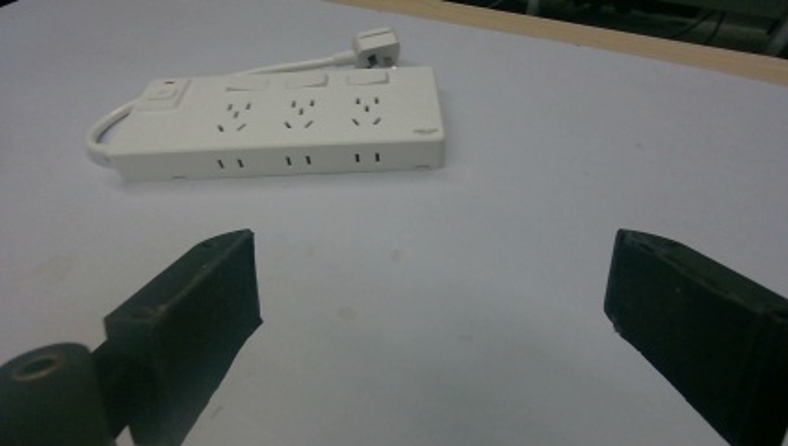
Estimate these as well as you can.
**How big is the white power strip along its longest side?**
8.3 inches

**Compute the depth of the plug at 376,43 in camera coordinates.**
12.3 inches

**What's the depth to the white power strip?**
10.3 inches

